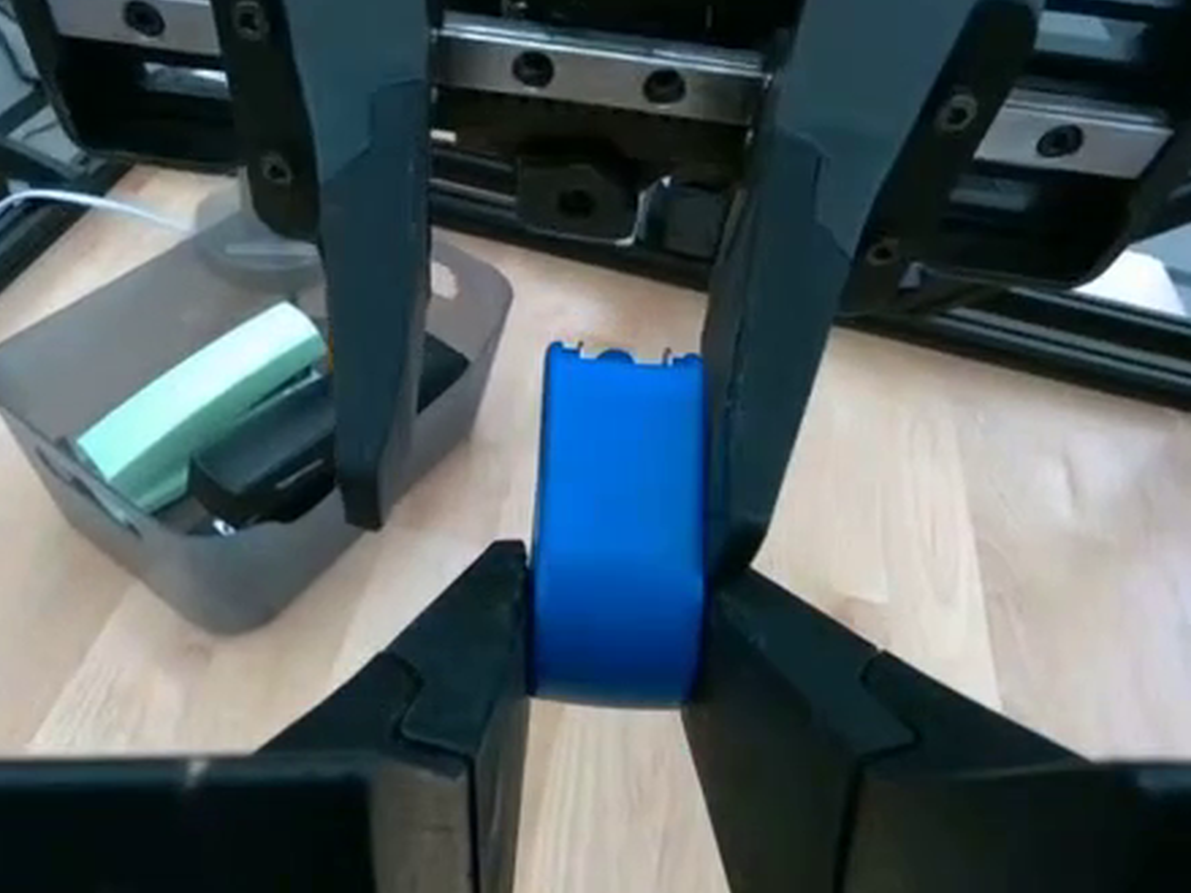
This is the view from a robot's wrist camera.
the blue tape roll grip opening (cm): 1.7
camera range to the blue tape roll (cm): 8.7
